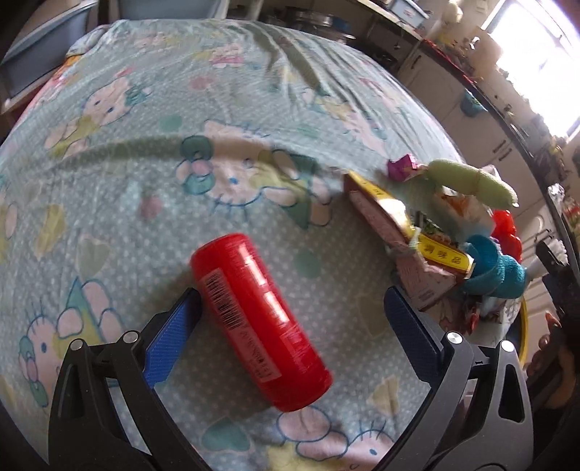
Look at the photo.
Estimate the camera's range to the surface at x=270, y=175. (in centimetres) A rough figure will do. Roughly 16 centimetres
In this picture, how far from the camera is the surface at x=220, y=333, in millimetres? Roughly 107 millimetres
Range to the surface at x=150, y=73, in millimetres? Roughly 180 millimetres
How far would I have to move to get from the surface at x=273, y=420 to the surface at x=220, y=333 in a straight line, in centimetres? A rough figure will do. Roughly 6 centimetres
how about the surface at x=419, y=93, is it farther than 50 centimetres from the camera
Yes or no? Yes
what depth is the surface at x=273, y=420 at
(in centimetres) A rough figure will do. Roughly 9 centimetres
